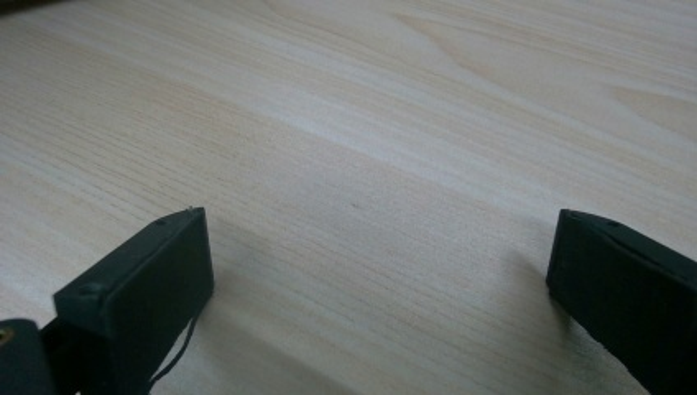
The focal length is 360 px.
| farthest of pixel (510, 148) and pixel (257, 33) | Pixel (257, 33) |
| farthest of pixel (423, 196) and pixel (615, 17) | Pixel (615, 17) |
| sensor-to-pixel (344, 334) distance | 9 cm |
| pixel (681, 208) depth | 11 cm |
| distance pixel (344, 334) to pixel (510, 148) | 8 cm |
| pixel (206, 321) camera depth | 10 cm |
